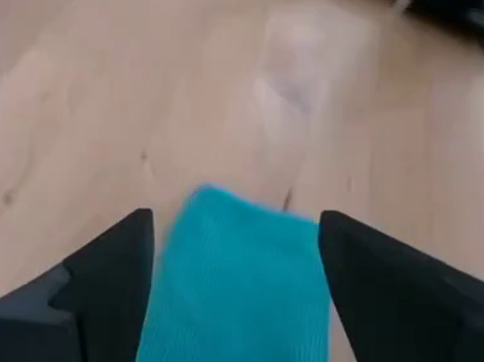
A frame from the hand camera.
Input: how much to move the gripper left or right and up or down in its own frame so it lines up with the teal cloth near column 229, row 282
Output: 0.8 centimetres right; 6.8 centimetres down
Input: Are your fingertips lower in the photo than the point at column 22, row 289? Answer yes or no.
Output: no
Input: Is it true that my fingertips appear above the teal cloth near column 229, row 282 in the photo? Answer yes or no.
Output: yes
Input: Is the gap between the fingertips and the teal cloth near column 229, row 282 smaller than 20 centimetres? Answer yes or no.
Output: yes
